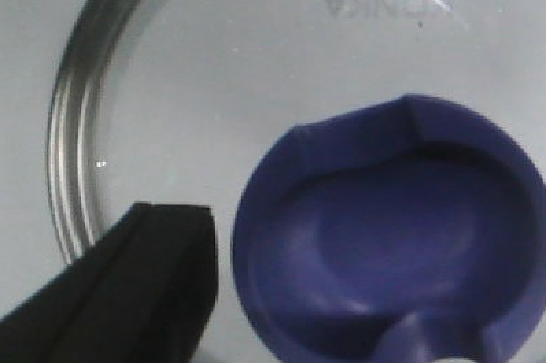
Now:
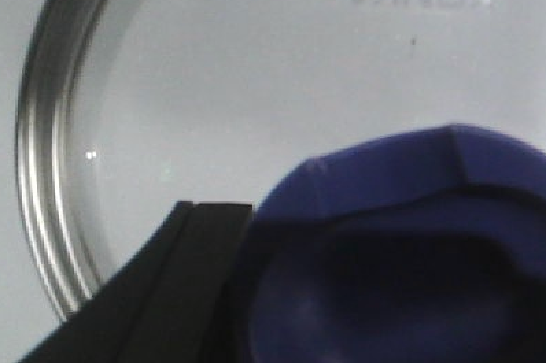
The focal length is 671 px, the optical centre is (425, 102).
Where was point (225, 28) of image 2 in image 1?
[223, 38]
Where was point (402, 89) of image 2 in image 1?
[373, 92]
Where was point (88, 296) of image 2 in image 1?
hidden
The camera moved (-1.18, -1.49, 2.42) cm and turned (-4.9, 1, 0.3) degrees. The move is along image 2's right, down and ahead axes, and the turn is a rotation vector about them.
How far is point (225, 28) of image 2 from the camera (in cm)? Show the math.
Match in image 1: (223, 38)
Lens distortion: small
Corrected for the turn = (223, 38) rotated by (4.9, -1, -0.3) degrees = (207, -20)
Shift in y = -20 - 28 = -48 px
Pixels from centre = -20 - 102 = -122 px
Depth = (focal length × move down - pixels from centre × move ahead) / shift = (671 × (-1.49) - (-122) × 2.42) / (-48) = (-999.79 - (-295.24)) / (-48) = -704.55 / (-48) = 14.7 cm
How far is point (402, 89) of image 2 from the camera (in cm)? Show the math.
Match in image 1: (373, 92)
Lens distortion: small
Corrected for the turn = (373, 92) rotated by (4.9, -1, -0.3) degrees = (361, 35)
Shift in y = 35 - 89 = -54 px
Pixels from centre = 35 - 102 = -67 px
Depth = (focal length × move down - pixels from centre × move ahead) / shift = (671 × (-1.49) - (-67) × 2.42) / (-54) = (-999.79 - (-162.14)) / (-54) = -837.65 / (-54) = 15.5 cm
